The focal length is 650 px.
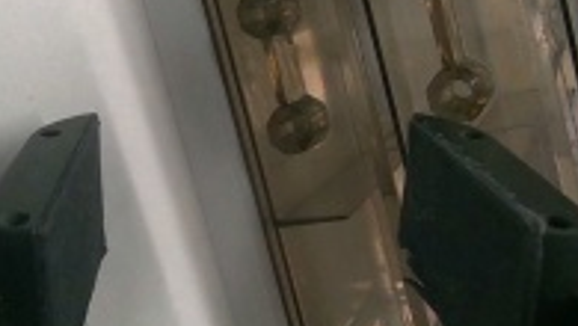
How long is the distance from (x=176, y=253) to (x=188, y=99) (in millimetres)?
33

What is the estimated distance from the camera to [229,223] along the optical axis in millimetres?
144

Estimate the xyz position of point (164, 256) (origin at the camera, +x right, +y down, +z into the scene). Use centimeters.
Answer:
(-2.4, 1.8, 12.3)

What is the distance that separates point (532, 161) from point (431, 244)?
0.046 meters

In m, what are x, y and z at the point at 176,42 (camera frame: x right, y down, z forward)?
(-0.024, -0.026, 0.135)

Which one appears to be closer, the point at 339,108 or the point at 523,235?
the point at 523,235

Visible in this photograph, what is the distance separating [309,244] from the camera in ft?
0.495

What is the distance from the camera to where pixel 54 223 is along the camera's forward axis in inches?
2.59

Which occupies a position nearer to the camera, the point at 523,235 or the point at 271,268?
the point at 523,235

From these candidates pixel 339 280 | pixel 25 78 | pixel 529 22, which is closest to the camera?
pixel 25 78

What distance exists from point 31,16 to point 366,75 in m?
0.067

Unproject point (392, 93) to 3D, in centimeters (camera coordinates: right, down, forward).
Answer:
(2.0, -1.4, 13.3)

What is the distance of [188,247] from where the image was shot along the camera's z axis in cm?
12.9

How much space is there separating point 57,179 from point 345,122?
0.079 m

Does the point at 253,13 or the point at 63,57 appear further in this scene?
the point at 253,13

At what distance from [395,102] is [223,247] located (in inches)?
1.86

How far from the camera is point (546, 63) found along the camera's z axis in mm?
122

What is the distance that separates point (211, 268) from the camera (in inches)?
5.35

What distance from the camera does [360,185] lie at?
5.60 inches

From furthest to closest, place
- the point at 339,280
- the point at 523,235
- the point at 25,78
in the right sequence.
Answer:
the point at 339,280 > the point at 25,78 > the point at 523,235

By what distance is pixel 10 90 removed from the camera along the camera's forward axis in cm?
9.5

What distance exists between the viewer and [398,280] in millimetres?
145

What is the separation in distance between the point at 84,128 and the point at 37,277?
0.027 meters
